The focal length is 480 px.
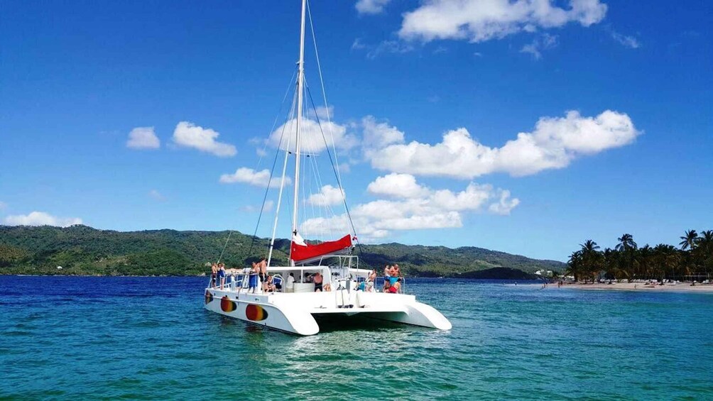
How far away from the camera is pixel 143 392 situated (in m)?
8.96

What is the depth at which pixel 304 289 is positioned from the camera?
1884cm

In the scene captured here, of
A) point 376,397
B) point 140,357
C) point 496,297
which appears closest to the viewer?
point 376,397

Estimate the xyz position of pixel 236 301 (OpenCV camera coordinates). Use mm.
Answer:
(-4769, 3996, 19203)

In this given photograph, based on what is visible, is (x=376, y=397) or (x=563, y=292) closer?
(x=376, y=397)

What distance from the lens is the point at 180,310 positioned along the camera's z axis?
88.7 feet

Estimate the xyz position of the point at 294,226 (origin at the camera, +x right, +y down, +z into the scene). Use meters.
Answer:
(-2.62, 1.11, 20.45)

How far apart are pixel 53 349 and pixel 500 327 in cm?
1565

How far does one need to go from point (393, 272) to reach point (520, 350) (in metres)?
6.66

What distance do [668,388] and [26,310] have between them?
2970cm

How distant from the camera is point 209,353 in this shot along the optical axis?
12.9m

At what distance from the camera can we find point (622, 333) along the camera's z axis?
60.6ft

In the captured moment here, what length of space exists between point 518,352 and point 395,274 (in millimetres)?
6929

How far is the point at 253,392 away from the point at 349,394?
5.83 ft

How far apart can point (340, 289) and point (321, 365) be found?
563cm

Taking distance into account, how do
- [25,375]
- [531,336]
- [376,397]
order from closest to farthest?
[376,397] < [25,375] < [531,336]

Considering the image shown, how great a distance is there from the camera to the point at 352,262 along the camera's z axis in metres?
21.0

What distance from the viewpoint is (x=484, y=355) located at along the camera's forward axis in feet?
42.1

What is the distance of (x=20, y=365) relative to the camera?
451 inches

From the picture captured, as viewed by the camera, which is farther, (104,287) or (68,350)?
(104,287)

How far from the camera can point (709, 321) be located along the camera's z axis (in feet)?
77.9

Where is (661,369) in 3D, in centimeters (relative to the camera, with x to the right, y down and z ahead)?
(733, 406, 1165)

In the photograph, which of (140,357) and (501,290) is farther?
(501,290)
